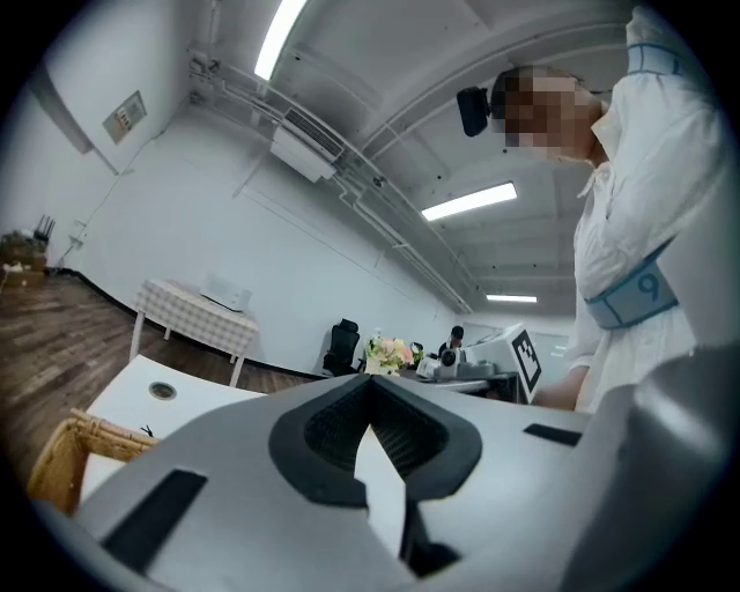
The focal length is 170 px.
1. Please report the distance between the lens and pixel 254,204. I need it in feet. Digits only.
6.6
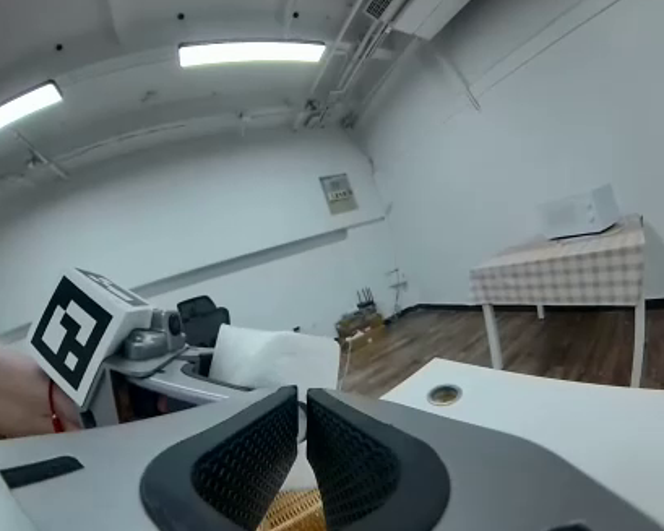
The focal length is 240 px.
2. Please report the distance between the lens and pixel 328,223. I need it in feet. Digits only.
10.4
